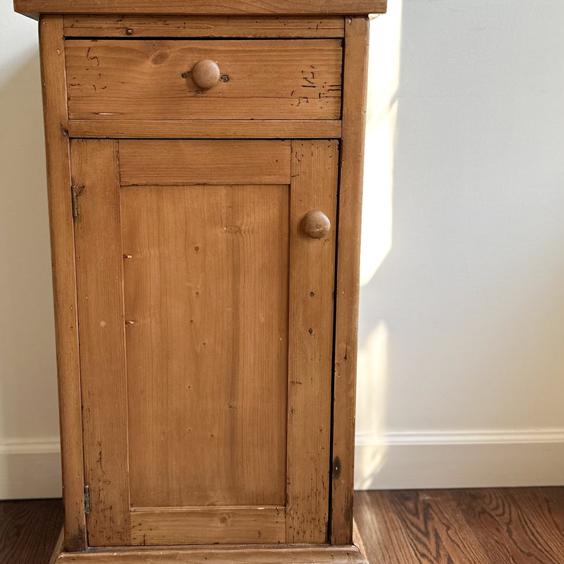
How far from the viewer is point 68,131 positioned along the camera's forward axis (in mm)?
1161

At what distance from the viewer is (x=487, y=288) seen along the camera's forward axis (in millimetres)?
1786

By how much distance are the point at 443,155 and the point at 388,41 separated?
29 cm

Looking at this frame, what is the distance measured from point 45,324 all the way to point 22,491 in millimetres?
428

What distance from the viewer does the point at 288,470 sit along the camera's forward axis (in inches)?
50.1

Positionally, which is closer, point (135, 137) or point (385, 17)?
point (135, 137)

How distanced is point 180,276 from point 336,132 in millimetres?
353

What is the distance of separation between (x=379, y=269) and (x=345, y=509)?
0.66 meters

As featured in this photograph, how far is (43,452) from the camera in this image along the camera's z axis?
5.75 ft

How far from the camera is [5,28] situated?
62.9 inches

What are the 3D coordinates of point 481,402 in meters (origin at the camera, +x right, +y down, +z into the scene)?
(0.51, 0.31, 1.83)

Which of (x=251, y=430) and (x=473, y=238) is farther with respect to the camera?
(x=473, y=238)

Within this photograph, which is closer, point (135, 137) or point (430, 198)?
point (135, 137)

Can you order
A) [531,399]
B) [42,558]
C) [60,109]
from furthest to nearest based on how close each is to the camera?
[531,399], [42,558], [60,109]

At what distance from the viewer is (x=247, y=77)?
3.81ft

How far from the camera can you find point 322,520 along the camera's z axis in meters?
1.29

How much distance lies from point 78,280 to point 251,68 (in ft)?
1.47

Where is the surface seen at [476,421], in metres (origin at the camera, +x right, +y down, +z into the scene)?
(0.50, 0.36, 1.84)

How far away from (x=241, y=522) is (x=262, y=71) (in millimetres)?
782

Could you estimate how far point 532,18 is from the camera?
1679 millimetres

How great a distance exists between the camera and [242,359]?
4.09 feet

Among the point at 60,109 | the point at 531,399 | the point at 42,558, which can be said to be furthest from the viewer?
the point at 531,399

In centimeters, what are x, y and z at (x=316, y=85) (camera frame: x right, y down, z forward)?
(6, -32, 117)
